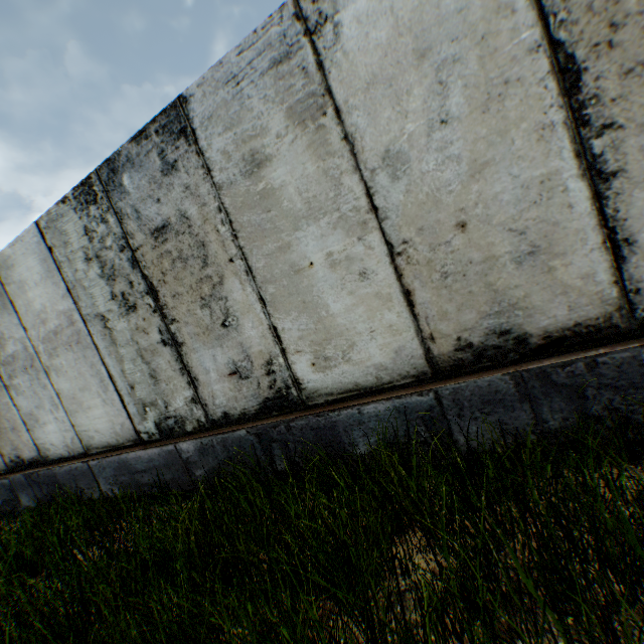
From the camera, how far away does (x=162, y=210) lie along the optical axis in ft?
10.1

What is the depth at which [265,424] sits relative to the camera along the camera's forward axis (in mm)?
3211

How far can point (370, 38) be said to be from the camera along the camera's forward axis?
2.14 m

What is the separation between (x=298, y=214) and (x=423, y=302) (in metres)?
1.21

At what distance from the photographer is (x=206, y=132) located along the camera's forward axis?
2725 mm

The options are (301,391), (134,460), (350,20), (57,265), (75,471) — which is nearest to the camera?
(350,20)

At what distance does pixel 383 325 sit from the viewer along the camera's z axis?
2572 mm

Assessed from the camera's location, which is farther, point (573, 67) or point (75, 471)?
point (75, 471)

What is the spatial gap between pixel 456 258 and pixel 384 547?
1.97 meters

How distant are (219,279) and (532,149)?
8.46 ft

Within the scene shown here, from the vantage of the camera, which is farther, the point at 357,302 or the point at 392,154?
the point at 357,302

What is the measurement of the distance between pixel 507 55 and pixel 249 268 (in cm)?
229

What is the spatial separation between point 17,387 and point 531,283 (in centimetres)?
665

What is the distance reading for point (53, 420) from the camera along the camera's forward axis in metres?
4.68

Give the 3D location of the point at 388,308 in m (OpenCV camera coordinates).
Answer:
(0.52, -0.11, 2.53)

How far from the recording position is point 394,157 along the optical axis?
2.26m

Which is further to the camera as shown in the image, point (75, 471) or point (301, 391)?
point (75, 471)

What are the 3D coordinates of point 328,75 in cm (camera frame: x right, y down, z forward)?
(5, -174, 228)

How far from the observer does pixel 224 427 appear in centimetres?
347

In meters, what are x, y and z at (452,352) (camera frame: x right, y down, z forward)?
(0.98, 0.23, 2.43)

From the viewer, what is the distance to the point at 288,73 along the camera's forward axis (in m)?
2.38

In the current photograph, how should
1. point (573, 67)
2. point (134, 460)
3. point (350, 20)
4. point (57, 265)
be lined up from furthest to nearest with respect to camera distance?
point (134, 460) → point (57, 265) → point (350, 20) → point (573, 67)

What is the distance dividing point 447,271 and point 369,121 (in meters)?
1.19
